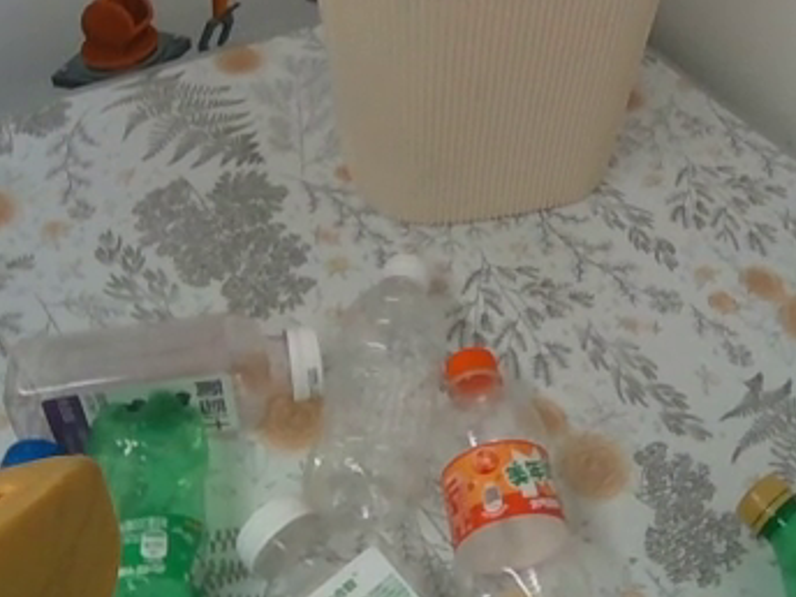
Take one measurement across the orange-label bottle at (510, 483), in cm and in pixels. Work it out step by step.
Physical size ≈ 5.3 cm
Endpoints: (445, 502), (548, 473)
Apparent size = √((548 - 445)² + (502 - 473)²) = 107 px
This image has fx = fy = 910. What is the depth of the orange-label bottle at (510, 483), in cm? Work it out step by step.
Depth = focal length × physical size / apparent size = 910 × 5.3 / 107 = 45.1 cm
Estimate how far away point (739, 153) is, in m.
0.75
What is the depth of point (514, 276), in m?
0.63
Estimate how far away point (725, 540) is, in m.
0.49
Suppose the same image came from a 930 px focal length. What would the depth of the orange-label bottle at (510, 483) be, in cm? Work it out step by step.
Depth = focal length × physical size / apparent size = 930 × 5.3 / 107 = 46.1 cm
